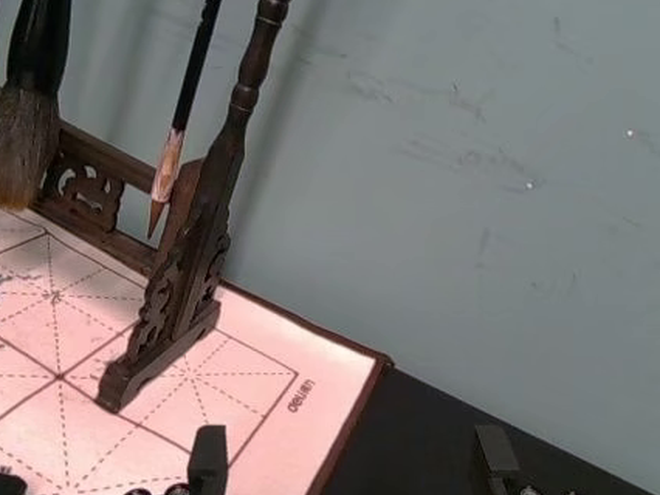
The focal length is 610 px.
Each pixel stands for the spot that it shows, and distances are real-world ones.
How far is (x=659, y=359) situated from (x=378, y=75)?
252mm

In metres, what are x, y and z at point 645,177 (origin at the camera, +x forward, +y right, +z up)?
(0.355, 0.183, 0.041)

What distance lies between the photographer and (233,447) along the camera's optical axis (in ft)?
1.018

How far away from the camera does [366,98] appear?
0.385m

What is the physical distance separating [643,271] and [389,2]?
0.734 feet

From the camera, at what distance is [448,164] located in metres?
0.384

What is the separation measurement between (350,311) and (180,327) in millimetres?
141

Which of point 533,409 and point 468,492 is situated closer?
point 468,492

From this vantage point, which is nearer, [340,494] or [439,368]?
[340,494]

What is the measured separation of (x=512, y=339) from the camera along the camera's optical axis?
407 millimetres

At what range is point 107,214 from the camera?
0.328m

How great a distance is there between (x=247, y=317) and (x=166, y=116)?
152 millimetres

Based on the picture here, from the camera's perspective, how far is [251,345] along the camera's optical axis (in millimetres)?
388

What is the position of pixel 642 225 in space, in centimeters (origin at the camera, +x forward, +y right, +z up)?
(36.4, 18.6, 1.3)

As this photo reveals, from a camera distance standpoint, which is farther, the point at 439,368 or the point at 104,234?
the point at 439,368

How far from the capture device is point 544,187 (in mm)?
373

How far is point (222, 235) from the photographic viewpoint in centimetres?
32.7

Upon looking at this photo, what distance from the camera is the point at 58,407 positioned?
0.292m

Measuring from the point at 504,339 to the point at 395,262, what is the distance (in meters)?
0.089

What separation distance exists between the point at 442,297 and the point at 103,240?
8.60 inches

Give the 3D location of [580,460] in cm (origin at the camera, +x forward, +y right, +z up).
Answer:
(39.6, 16.3, -13.9)
